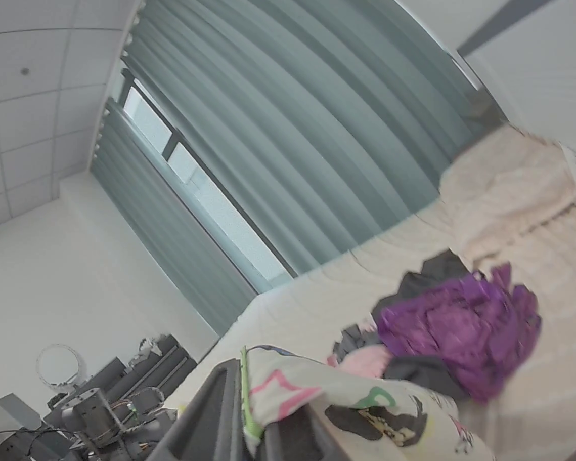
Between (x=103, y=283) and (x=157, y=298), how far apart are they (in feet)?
2.367

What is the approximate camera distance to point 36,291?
209.2cm

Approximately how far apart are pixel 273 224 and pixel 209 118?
38.04 inches

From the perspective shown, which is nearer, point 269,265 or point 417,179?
point 417,179

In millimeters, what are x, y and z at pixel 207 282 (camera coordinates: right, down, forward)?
(-881, 581, 2755)

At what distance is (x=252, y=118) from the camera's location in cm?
170.3

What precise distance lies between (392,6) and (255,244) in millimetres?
1999

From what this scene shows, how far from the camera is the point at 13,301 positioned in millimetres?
1868

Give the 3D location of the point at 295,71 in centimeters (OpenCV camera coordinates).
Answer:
(7.4, -96.8, 145.7)

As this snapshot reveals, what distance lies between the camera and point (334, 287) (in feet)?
4.018

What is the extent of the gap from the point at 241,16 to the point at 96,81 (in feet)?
5.361

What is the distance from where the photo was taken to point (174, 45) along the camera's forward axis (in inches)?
64.73

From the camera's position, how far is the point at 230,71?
1.596 meters

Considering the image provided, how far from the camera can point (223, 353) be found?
1.406 meters

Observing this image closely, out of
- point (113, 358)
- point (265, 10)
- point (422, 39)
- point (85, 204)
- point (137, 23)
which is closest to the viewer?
point (422, 39)

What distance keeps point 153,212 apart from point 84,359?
1.878m

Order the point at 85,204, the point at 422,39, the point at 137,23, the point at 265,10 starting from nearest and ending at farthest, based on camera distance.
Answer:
the point at 422,39, the point at 265,10, the point at 137,23, the point at 85,204

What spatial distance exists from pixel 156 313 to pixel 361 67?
10.154 feet

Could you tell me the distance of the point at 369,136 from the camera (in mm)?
1486

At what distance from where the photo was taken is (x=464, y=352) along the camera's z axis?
394 mm

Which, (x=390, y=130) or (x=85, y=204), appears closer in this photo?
(x=390, y=130)

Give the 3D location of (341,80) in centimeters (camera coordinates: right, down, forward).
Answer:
(33.2, -85.8, 139.9)

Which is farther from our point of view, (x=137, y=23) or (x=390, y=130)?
(x=137, y=23)
